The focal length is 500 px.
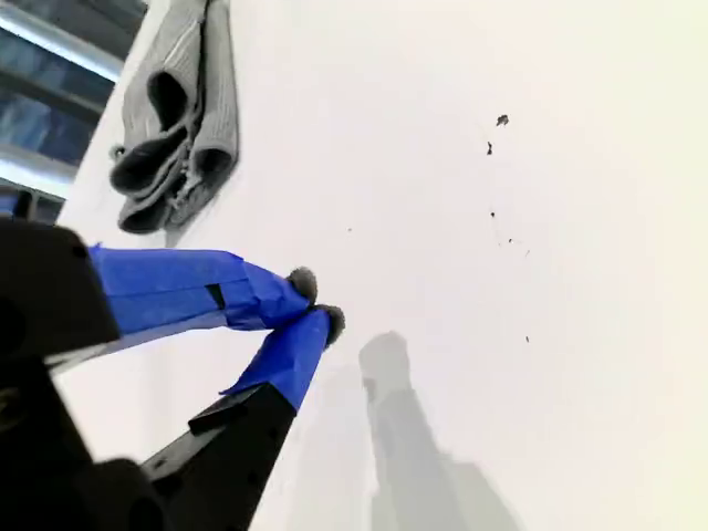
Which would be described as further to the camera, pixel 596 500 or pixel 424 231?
pixel 424 231

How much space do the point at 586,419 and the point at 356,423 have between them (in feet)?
0.233

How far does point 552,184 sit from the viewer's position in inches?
5.10

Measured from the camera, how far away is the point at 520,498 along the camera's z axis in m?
0.112

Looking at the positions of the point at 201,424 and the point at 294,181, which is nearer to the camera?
the point at 201,424

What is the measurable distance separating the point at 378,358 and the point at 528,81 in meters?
0.094

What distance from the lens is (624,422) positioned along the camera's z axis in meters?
0.101

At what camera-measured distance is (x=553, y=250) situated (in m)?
0.123

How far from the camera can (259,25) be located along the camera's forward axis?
32.3 cm

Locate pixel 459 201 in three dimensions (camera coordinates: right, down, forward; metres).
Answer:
(0.031, -0.019, 0.151)

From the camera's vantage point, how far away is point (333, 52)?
24.1cm

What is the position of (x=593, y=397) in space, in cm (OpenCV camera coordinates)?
(5.0, 2.8, 10.6)

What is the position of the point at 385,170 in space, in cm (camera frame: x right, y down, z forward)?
(1.0, -3.4, 18.2)

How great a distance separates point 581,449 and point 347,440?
0.240 feet

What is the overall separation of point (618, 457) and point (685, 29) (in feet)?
0.321

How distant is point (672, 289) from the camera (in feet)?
0.333

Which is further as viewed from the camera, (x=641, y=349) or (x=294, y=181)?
(x=294, y=181)

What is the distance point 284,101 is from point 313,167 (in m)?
0.064

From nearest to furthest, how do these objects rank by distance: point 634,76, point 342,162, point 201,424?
point 201,424 < point 634,76 < point 342,162

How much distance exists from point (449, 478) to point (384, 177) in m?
0.103

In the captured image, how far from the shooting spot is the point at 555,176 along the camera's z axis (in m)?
0.130

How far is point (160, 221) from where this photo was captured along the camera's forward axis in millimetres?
322

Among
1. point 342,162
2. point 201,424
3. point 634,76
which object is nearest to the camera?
point 201,424
